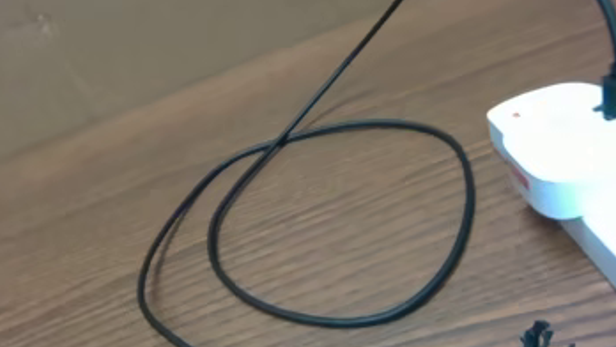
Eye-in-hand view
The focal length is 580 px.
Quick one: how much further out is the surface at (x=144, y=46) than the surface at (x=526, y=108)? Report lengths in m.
0.220 m
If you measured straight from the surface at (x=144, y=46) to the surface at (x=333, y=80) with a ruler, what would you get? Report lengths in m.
0.219 m
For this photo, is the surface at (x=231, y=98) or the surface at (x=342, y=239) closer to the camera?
the surface at (x=342, y=239)
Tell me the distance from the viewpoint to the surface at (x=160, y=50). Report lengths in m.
0.576 m
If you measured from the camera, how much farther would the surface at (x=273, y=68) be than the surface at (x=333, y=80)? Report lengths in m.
0.091 m
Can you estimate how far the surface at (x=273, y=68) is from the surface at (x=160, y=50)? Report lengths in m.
0.120 m
